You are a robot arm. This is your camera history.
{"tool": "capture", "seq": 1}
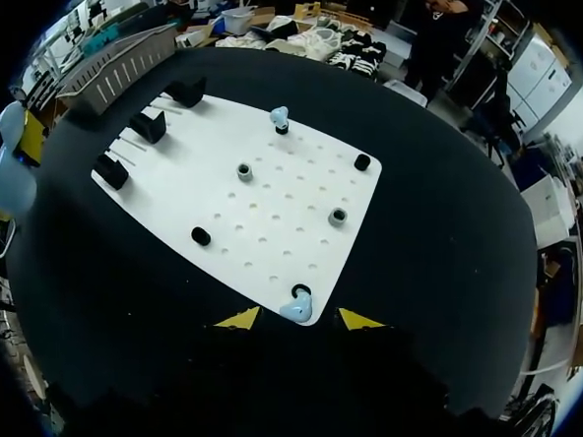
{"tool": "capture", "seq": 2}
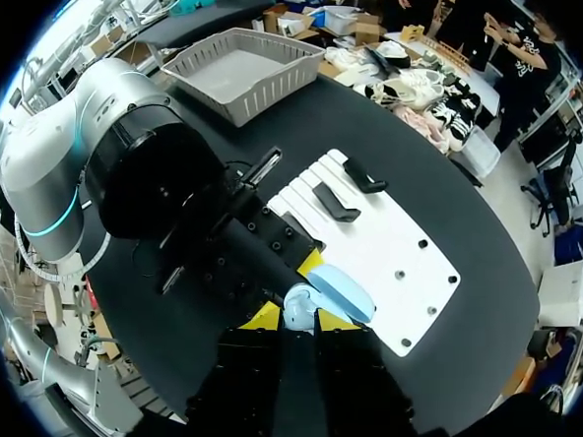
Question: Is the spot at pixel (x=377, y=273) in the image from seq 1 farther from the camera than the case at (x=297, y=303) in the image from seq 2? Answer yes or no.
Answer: Yes.

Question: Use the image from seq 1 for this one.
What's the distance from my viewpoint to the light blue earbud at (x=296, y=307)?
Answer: 4.0 inches.

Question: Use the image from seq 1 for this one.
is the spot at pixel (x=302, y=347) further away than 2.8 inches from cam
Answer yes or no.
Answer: Yes.

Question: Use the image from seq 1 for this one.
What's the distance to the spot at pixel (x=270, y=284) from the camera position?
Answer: 5.4 inches.

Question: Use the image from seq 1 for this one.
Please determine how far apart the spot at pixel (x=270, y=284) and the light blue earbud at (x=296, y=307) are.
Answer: 1.5 inches.

